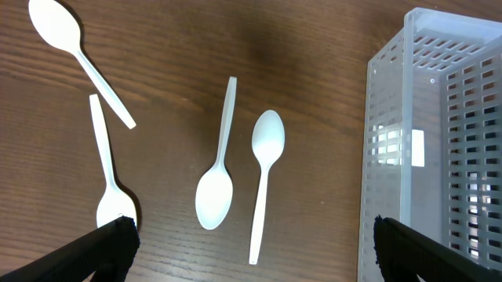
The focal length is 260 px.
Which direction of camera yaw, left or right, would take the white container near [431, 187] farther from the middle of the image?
left
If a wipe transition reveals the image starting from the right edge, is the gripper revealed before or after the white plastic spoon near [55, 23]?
before
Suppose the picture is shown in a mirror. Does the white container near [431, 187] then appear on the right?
no
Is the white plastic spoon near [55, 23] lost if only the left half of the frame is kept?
no
